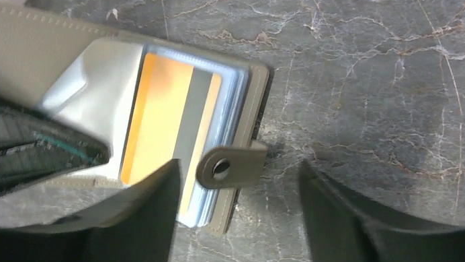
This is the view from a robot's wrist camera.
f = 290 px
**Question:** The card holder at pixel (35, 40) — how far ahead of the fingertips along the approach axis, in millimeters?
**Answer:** 48 millimeters.

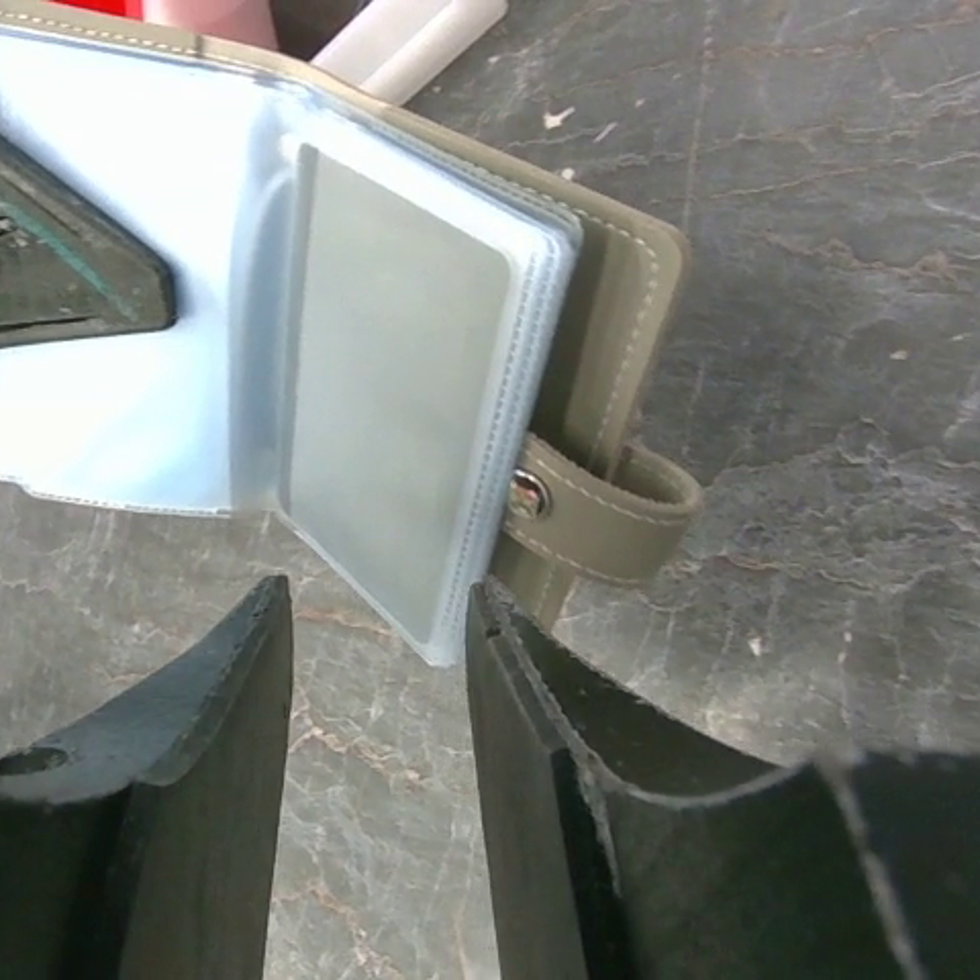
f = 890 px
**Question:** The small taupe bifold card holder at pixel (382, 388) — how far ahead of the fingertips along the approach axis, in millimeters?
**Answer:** 35 millimeters.

